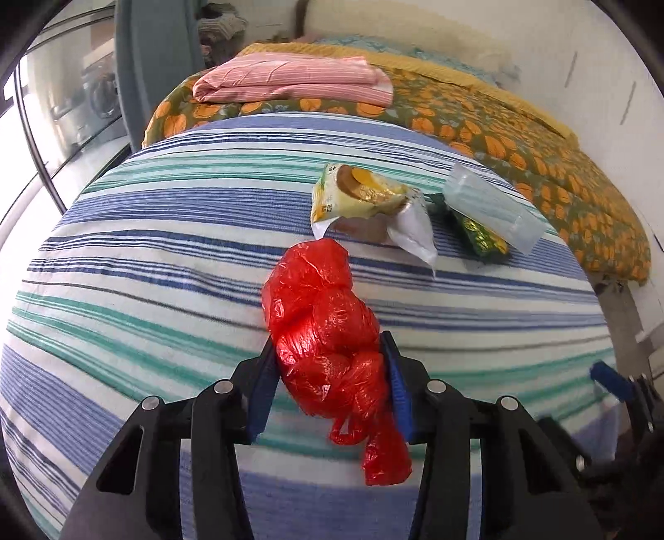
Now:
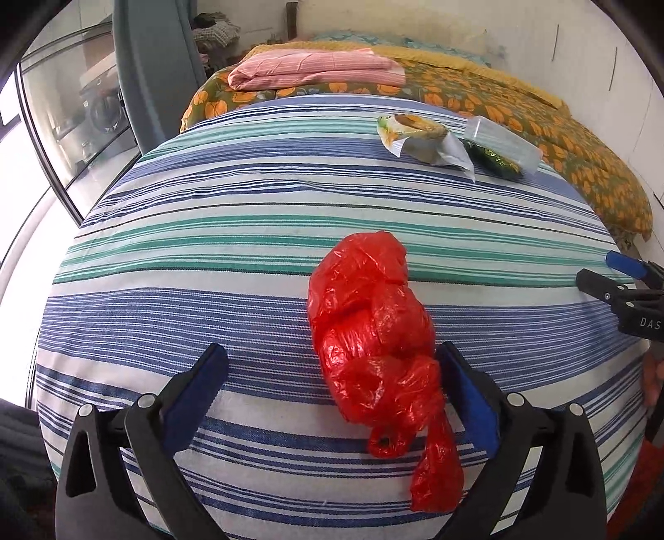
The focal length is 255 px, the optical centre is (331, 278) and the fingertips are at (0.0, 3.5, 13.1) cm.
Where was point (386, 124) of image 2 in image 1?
[324, 182]
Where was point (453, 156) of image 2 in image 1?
[411, 238]
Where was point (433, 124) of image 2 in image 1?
[388, 189]
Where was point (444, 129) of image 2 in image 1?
[404, 196]
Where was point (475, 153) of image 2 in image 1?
[451, 223]
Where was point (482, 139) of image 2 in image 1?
[464, 203]
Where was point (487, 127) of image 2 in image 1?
[474, 183]
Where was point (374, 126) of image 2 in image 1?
[321, 175]
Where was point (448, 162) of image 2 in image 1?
[401, 247]
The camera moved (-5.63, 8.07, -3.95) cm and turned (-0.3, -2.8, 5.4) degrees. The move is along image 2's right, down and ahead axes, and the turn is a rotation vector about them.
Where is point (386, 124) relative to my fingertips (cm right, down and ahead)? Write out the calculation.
Same point in image 1: (324, 182)
Lens distortion: too large to triangulate
Depth ≈ 20.8 cm
Right of the camera ≈ 5.3 cm
Down from the camera ≈ -14.7 cm
From the fingertips = (right, down, depth) - fingertips = (5.3, -14.7, 20.8) - (0.0, 3.5, 13.1) = (5.3, -18.2, 7.7) cm
Between the fingers? no
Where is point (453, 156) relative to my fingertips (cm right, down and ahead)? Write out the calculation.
Same point in image 1: (411, 238)
Lens distortion: too large to triangulate
Depth ≈ 19.6 cm
Right of the camera ≈ 11.3 cm
Down from the camera ≈ -11.2 cm
From the fingertips = (right, down, depth) - fingertips = (11.3, -11.2, 19.6) - (0.0, 3.5, 13.1) = (11.3, -14.7, 6.5) cm
Between the fingers? no
